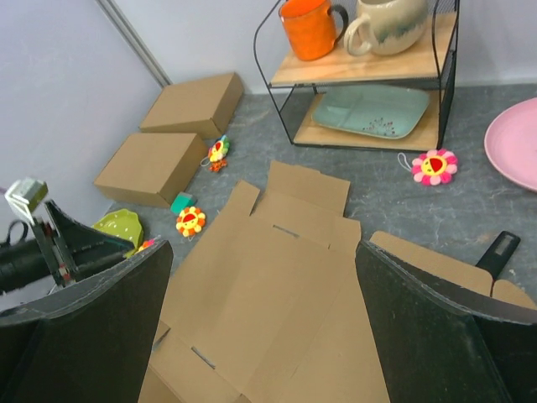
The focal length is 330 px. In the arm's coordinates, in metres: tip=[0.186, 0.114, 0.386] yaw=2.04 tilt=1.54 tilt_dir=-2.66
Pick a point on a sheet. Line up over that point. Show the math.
Sheet: at (294, 285)
Going straight down, the gripper lands at: (375, 383)
Error right in the image ≈ -0.098 m
Error up in the image ≈ 0.151 m
Image right, in the arm's axes = (cos(yaw), sin(yaw)) = (cos(2.04), sin(2.04)) = (-0.452, 0.892)
Image up, in the arm's axes = (-sin(yaw), cos(yaw)) = (-0.892, -0.452)
Move = error right × image right + error up × image up = -0.098 × (-0.452, 0.892) + 0.151 × (-0.892, -0.452) = (-0.090, -0.156) m
New position = tip + move = (0.186, 0.114) + (-0.090, -0.156) = (0.096, -0.042) m
Distance to move = √((-0.090)² + (-0.156)²) = 0.180 m
Lined up already (within 0.02 m)? 0.180 ≥ 0.02, so no
